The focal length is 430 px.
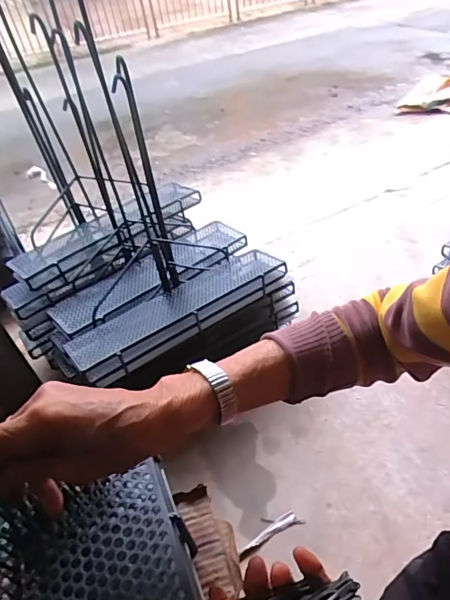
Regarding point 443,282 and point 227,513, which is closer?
point 443,282

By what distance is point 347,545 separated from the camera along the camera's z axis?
0.922 meters

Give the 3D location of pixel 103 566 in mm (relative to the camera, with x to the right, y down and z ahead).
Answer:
(-95, 210, 332)

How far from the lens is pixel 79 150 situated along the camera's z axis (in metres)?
1.298

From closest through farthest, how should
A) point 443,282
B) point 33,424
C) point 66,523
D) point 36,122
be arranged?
point 33,424 → point 443,282 → point 66,523 → point 36,122

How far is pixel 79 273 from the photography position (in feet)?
4.261

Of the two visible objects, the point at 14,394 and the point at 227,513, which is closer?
the point at 227,513

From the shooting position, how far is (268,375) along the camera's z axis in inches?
13.59

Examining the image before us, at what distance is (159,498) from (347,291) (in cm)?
143.1

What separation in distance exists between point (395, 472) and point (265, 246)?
1187 millimetres

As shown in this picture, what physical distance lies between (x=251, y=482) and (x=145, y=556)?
0.787 meters

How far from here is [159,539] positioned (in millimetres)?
341

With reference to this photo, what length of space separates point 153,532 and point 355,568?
0.736m

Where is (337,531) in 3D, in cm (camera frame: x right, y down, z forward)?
(26.2, 54.0, 94.9)

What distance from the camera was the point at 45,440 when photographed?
0.901 feet

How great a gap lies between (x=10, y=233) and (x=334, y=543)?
1.597m

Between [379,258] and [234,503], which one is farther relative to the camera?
[379,258]

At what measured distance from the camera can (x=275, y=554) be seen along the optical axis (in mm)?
899

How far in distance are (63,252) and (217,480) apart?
2.569ft

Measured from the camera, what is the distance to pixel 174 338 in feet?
3.578

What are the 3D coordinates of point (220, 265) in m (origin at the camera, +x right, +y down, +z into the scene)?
(-0.010, -0.099, 1.311)

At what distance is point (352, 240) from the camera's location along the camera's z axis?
1900 millimetres

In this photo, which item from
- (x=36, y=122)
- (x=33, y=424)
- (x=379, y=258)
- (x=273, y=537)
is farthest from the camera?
(x=379, y=258)
